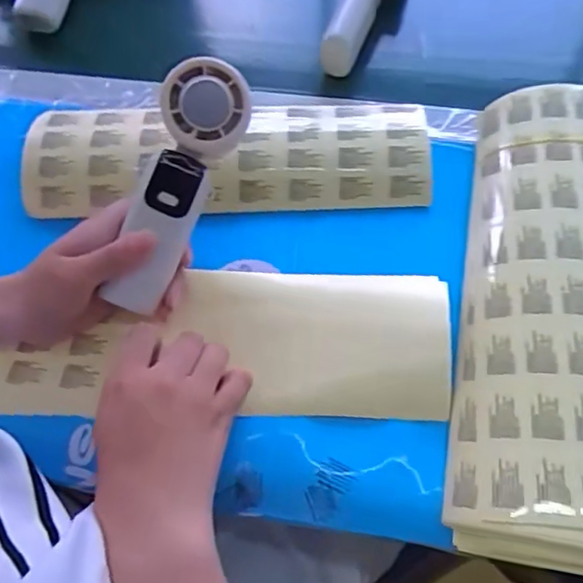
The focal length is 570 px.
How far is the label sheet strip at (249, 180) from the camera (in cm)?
44.0
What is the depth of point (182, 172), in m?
0.355
